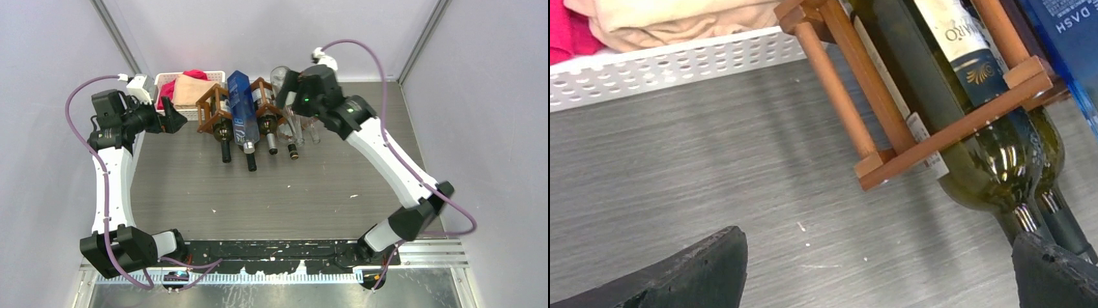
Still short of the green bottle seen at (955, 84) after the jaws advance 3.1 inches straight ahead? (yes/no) Yes.
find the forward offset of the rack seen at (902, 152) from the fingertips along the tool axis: Approximately 4.5 inches.
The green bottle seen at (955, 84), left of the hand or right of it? Should be right.
